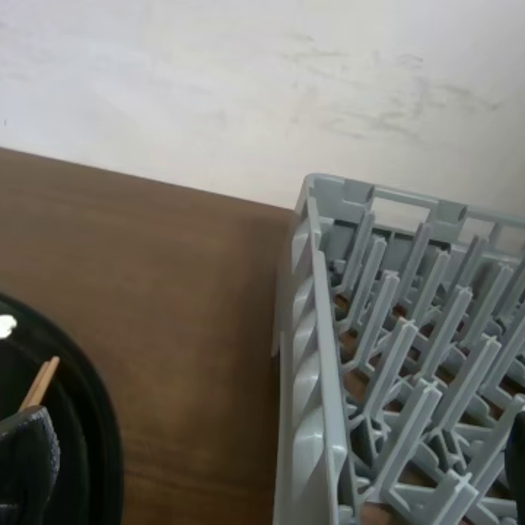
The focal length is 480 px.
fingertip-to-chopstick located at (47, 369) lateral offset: 0.147 m to the left.
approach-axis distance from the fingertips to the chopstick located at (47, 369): 0.169 m.
